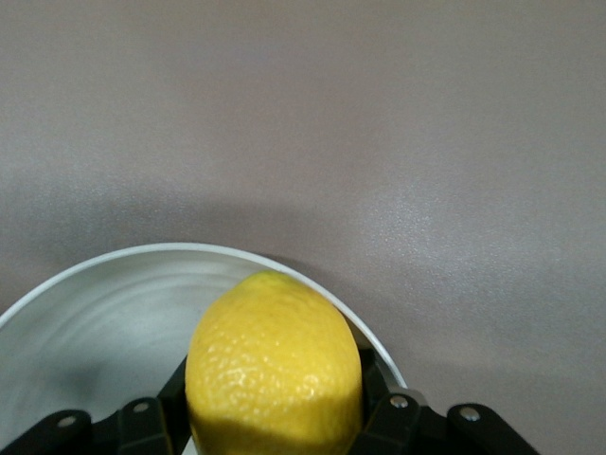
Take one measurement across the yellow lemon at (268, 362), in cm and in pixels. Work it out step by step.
True size ≈ 6.0 cm
Edge pixels: (186, 362), (360, 362)
Size in pixels = 360 - 186 = 174 px
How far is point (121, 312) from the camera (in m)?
0.173
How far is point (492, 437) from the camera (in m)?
0.093
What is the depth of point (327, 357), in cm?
11.9
